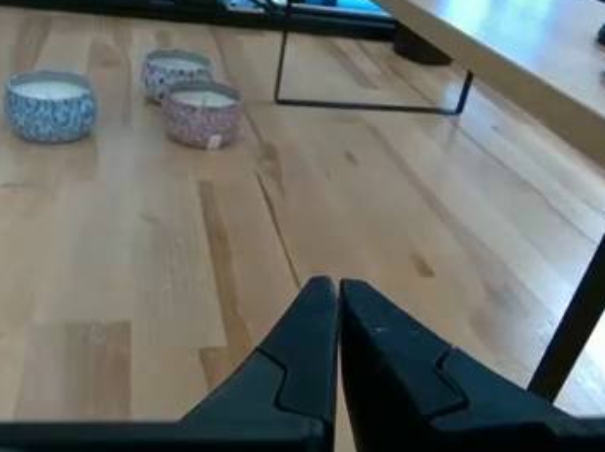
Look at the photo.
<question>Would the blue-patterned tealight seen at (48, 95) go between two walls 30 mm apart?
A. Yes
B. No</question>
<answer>B. No</answer>
